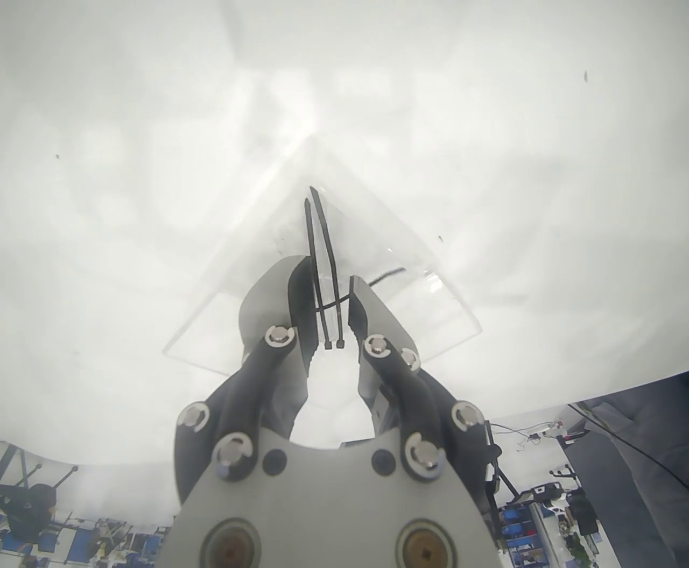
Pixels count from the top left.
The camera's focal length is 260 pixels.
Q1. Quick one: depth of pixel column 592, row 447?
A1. Pixel column 592, row 447 sits about 85.0 in away.

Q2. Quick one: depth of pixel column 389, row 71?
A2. Pixel column 389, row 71 sits about 3.1 in away.

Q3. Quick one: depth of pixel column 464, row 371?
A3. Pixel column 464, row 371 sits about 8.4 in away.

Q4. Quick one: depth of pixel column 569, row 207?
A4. Pixel column 569, row 207 sits about 4.5 in away.

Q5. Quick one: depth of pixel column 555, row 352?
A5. Pixel column 555, row 352 sits about 8.1 in away.

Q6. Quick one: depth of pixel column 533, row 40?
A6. Pixel column 533, row 40 sits about 2.9 in away.

